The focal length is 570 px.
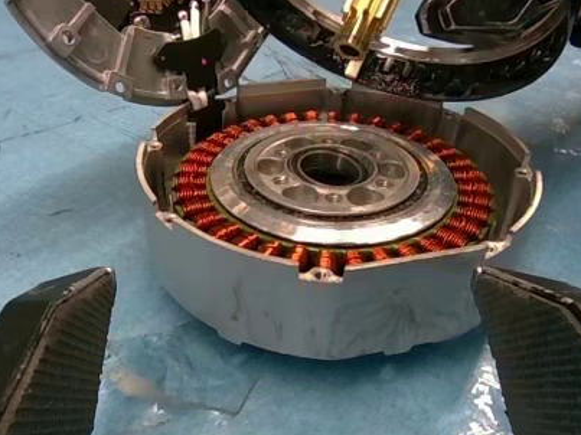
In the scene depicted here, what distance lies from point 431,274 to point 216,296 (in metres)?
0.042

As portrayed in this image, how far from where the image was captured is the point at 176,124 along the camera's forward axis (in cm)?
15.8

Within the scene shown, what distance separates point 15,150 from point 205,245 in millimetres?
126

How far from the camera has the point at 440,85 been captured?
14.2 centimetres

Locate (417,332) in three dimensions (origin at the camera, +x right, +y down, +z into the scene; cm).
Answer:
(2.6, 2.4, 11.6)

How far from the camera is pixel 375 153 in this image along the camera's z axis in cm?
15.0

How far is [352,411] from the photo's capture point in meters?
0.116

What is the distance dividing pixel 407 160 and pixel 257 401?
0.234 ft

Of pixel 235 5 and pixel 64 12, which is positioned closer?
pixel 64 12

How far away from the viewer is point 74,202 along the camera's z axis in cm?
17.2

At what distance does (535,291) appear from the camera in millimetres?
87

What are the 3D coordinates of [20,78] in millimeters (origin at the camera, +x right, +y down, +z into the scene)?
(-125, -64, 253)

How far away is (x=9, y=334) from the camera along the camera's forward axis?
69 mm

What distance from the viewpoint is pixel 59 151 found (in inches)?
7.80

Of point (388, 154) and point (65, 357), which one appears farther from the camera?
point (388, 154)

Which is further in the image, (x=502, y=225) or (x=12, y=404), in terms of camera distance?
(x=502, y=225)

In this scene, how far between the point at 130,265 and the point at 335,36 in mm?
78

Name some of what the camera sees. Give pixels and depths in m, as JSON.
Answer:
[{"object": "copper-wound grey housing", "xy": [342, 234], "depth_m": 0.123}]
